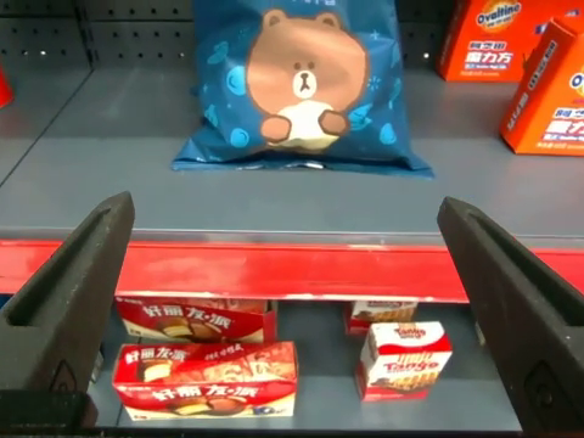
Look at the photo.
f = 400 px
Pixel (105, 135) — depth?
37.4 cm

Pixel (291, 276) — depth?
28.6 cm

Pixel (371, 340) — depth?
56.3 cm

